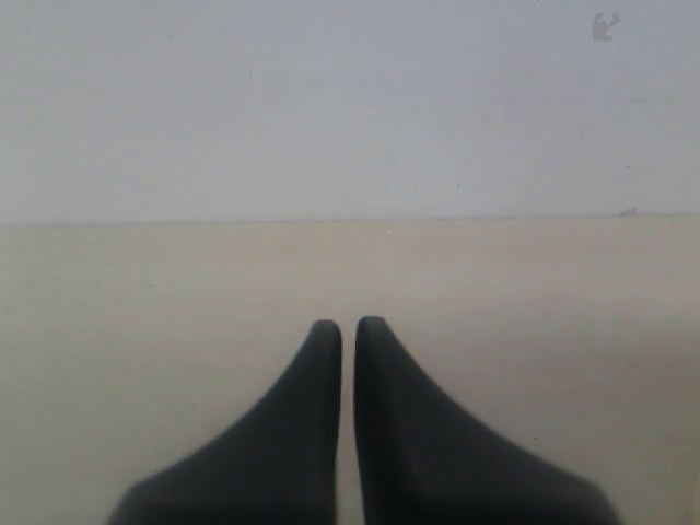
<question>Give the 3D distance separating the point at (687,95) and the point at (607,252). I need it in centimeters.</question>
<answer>20.4 centimeters</answer>
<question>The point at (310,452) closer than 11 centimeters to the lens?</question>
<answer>yes</answer>
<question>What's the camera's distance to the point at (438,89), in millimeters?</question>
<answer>627 millimeters</answer>
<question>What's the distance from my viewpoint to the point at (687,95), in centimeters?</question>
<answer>62.8 centimeters</answer>
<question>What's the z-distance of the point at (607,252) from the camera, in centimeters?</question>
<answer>62.1 centimeters</answer>
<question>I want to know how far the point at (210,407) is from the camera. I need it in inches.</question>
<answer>15.8 inches</answer>
